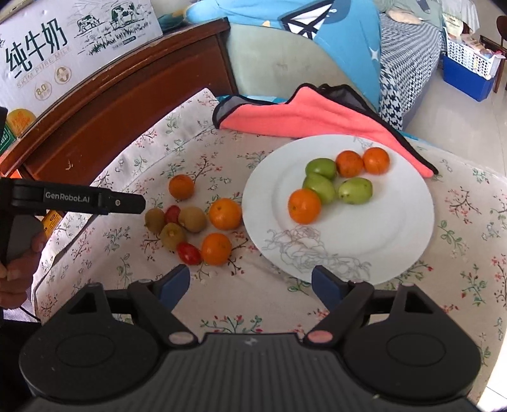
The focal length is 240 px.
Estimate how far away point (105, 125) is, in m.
0.32
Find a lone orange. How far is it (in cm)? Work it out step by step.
Pixel: (180, 186)
Edges: (181, 174), (181, 200)
Size in the image = 200 - 174 = 26 px
True size ≈ 3.2 cm
Depth = focal length · true size / size in the image = 240 · 3.2 / 26 = 29.5 cm
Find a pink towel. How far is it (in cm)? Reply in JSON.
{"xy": [317, 117], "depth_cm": 30.3}
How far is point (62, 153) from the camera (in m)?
0.28
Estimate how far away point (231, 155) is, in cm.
32.7
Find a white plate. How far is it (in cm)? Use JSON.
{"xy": [396, 247], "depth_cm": 18.0}
